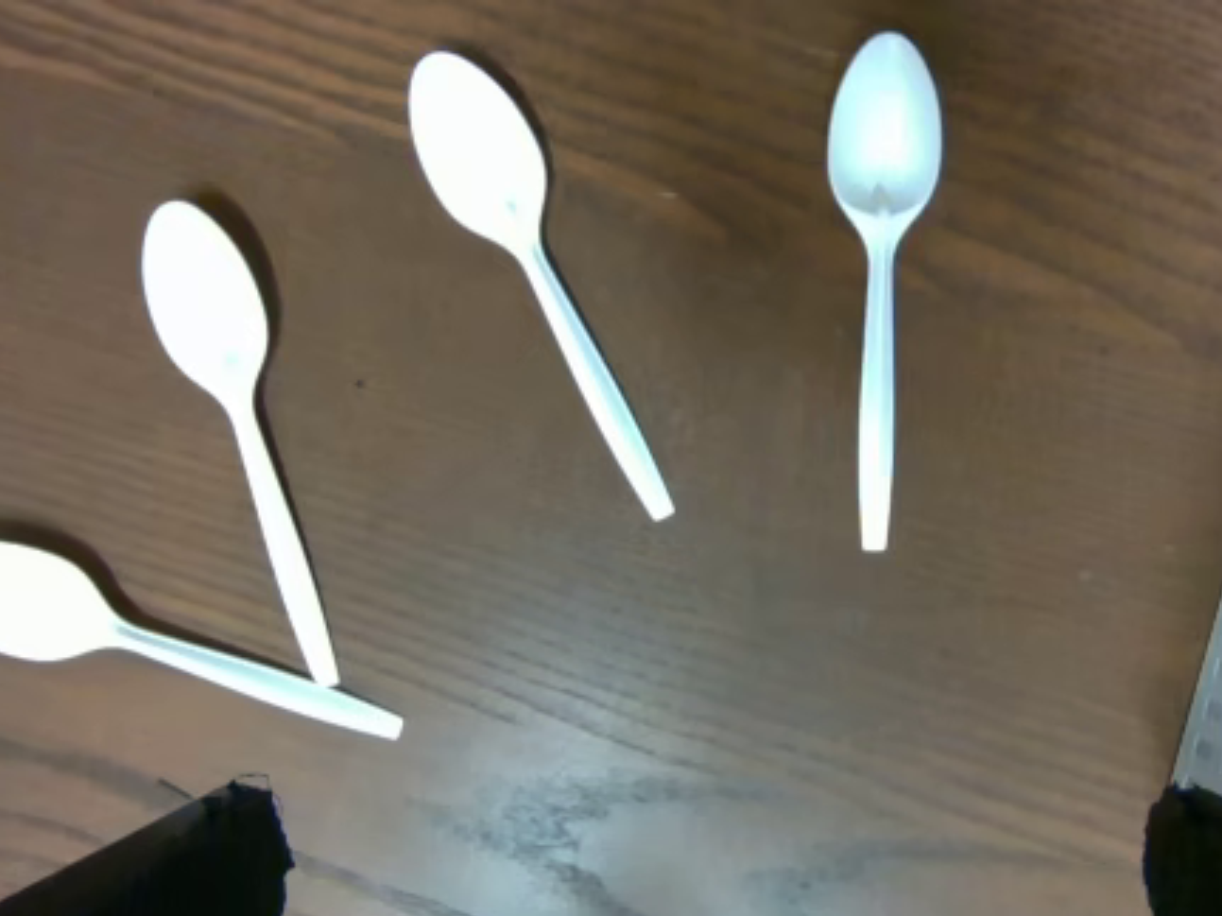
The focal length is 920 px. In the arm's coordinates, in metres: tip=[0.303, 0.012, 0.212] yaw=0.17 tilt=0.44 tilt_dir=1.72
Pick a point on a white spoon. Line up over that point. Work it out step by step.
White spoon: at (883, 114)
Where the gripper would land: (695, 601)
Error right in the image ≈ 0.060 m
Error up in the image ≈ 0.162 m
Image right, in the arm's axes = (cos(yaw), sin(yaw)) = (cos(0.17), sin(0.17)) = (0.986, 0.169)
Image up, in the arm's axes = (-sin(yaw), cos(yaw)) = (-0.169, 0.986)
Move = error right × image right + error up × image up = 0.060 × (0.986, 0.169) + 0.162 × (-0.169, 0.986) = (0.032, 0.170) m
Goal = tip + move = (0.303, 0.012) + (0.032, 0.170) = (0.335, 0.182) m
Distance to move = √(0.032² + 0.170²) = 0.173 m
Already lined up (within 0.02 m)? 0.173 ≥ 0.02, so no
